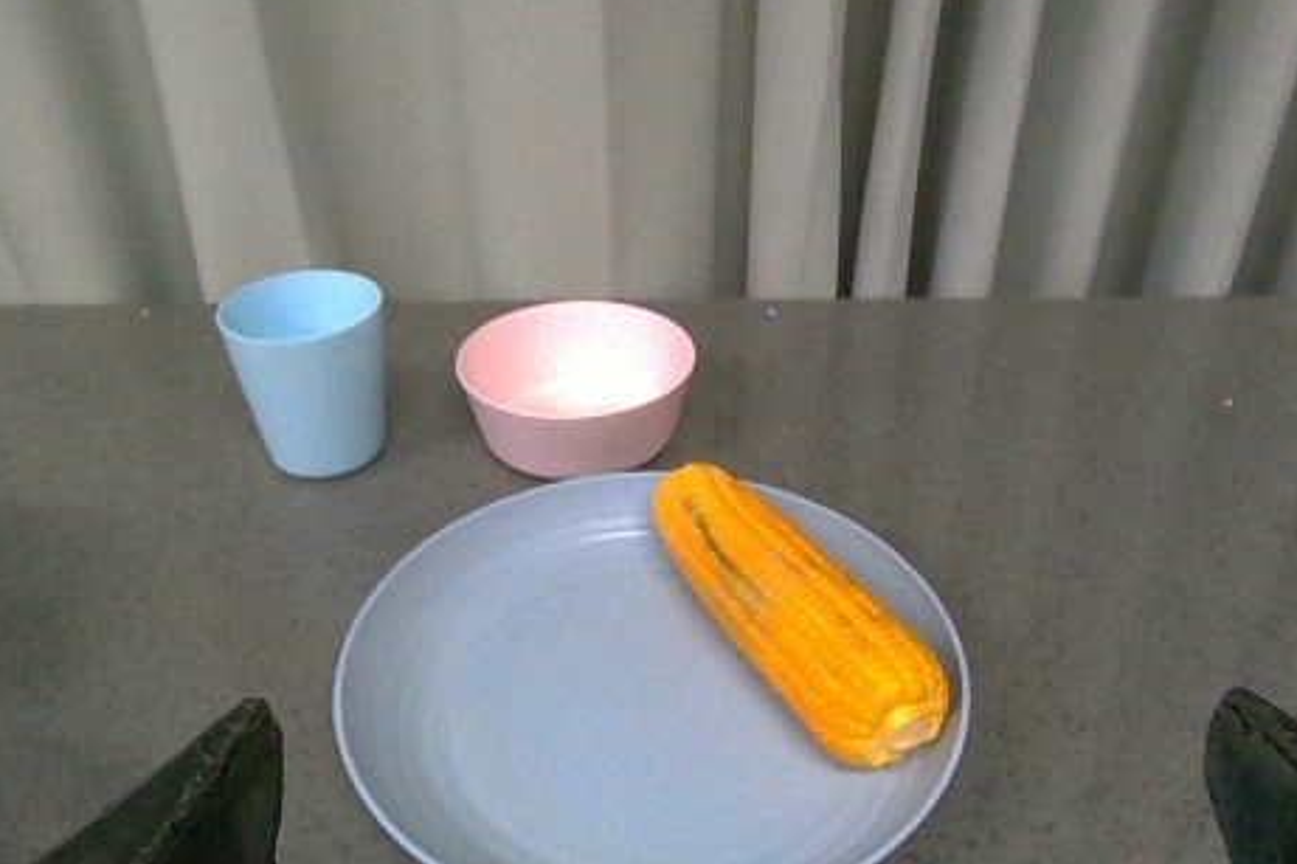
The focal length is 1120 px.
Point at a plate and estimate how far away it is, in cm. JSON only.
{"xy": [555, 730], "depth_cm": 40.8}
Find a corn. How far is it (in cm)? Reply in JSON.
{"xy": [856, 674], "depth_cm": 37.5}
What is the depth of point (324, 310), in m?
0.570
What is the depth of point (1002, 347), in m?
0.678
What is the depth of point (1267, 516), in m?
0.529
